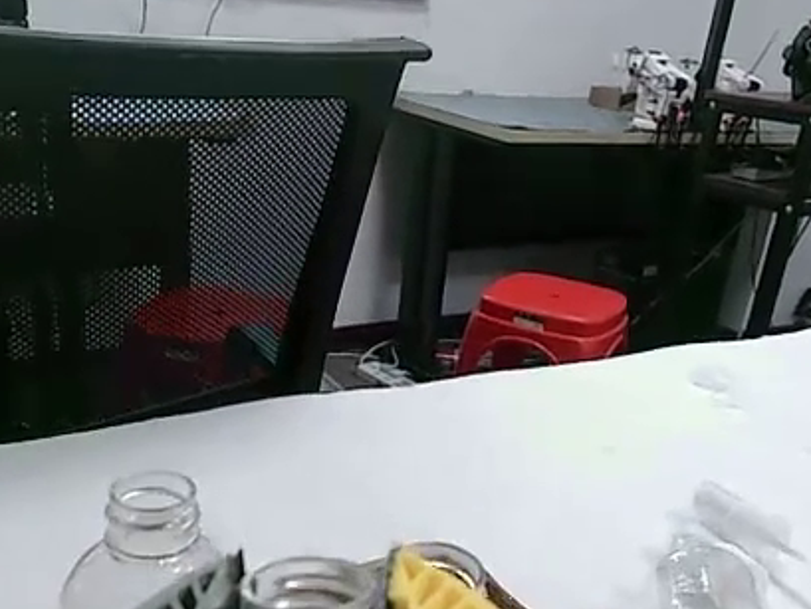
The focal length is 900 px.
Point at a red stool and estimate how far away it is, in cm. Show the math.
Position in the image: (564, 320)
Edges: (466, 326), (625, 308)
Span in pixels = √((625 − 466)² + (326 − 308)²) = 160 px
Real span ≈ 30.0 cm
Depth = focal length × real span / span in pixels = 900 × 30.0 / 160 = 168.8 cm
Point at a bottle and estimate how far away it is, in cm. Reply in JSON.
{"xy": [153, 544], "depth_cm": 18.8}
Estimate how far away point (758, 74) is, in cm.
241.8
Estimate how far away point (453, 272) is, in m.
2.35
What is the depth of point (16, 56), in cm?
42.2
